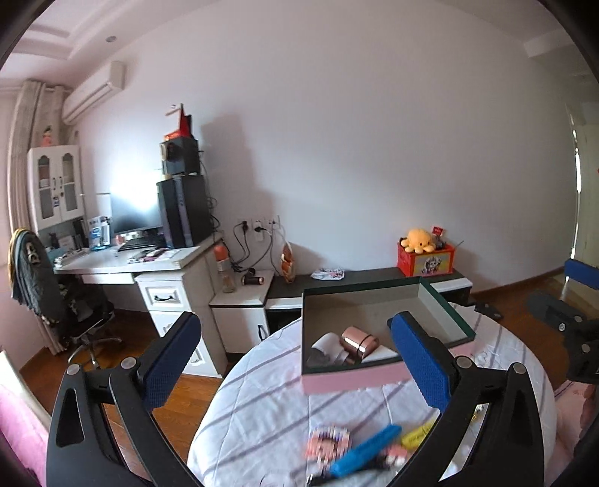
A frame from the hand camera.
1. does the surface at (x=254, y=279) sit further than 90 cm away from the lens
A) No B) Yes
B)
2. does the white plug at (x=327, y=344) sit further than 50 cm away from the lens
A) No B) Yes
A)
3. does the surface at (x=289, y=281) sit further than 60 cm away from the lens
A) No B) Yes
B)
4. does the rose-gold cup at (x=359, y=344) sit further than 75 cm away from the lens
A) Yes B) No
B)
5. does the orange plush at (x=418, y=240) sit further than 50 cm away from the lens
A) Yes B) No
A)
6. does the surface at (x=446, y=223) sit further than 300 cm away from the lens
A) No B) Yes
A)
